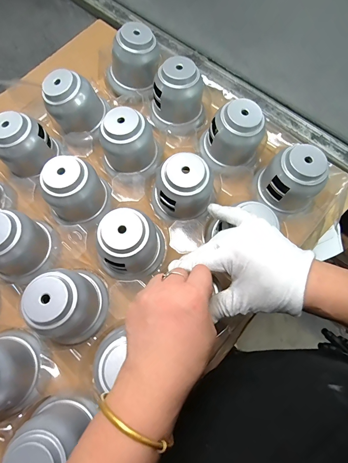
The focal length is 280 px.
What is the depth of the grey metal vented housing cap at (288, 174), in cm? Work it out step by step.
Endpoints: (319, 149), (269, 206)
True span ≈ 10.2 cm
Apparent span = √((319 - 269)² + (206 - 149)²) = 76 px
Distance from the camera = focal length · true span / apparent span = 280 · 10.2 / 76 = 37.6 cm
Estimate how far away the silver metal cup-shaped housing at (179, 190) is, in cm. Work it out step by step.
Endpoints: (183, 152), (183, 220)
True span ≈ 9.0 cm
Apparent span = 220 - 152 = 68 px
Distance from the camera = focal length · true span / apparent span = 280 · 9.0 / 68 = 37.1 cm
